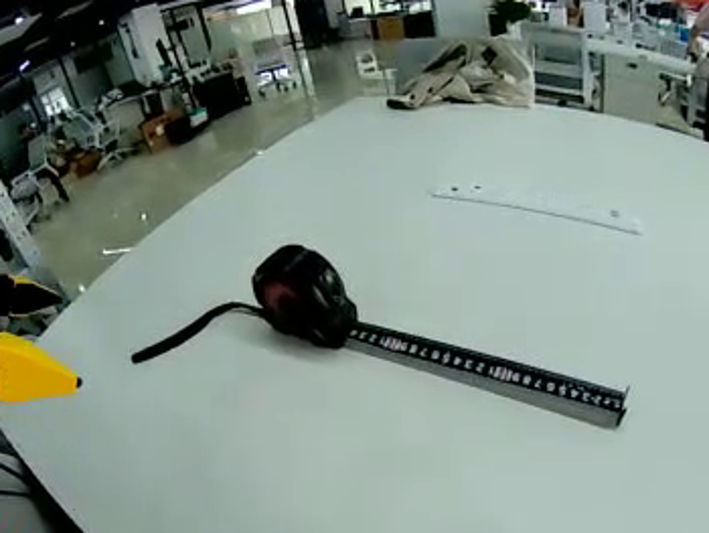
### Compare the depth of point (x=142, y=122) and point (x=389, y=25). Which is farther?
point (x=389, y=25)

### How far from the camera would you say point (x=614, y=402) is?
0.27 meters

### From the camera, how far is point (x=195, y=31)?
5.05 meters

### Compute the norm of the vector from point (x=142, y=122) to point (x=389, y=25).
3.61 meters

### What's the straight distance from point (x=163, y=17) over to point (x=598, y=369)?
6.44 meters

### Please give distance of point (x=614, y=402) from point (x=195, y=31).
6.35 meters

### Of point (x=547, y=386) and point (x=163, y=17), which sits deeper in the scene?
point (x=163, y=17)

